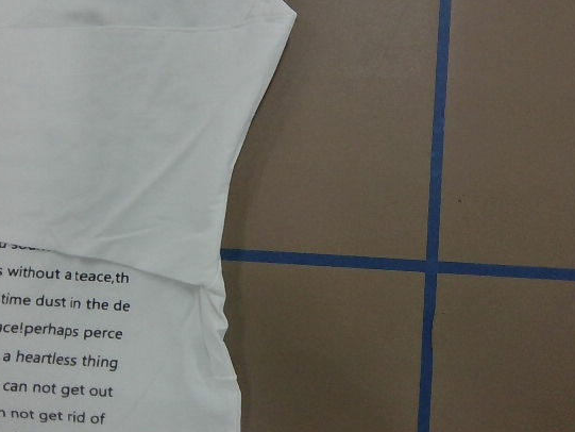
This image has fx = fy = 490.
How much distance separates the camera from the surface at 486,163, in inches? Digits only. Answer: 16.3
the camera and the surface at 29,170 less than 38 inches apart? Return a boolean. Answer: True
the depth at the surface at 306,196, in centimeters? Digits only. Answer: 41.3
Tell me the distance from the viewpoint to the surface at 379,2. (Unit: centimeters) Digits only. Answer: 41.8
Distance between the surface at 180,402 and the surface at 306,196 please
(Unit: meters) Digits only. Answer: 0.197
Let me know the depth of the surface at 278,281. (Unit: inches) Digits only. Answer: 16.1
